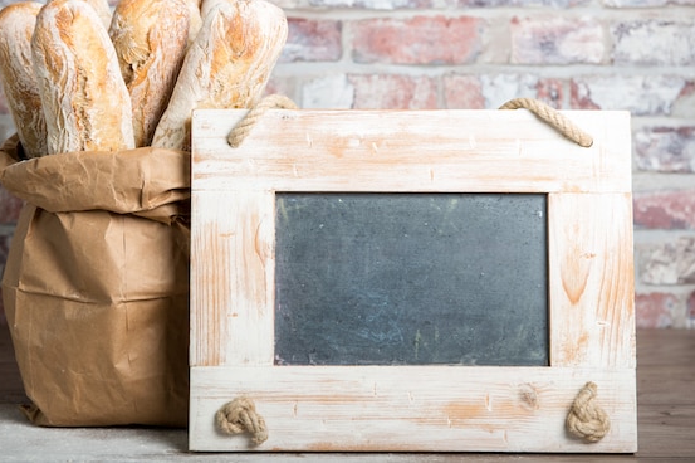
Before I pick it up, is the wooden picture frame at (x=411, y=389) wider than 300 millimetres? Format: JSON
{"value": true}
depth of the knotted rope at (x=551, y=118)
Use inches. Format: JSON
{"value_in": 48.0}
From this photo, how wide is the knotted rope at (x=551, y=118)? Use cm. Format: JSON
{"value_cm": 1.5}
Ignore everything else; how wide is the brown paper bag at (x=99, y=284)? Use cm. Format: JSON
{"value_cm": 17.6}
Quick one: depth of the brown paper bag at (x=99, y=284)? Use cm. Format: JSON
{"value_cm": 124.0}
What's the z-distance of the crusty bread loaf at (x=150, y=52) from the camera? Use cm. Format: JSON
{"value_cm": 130.9}
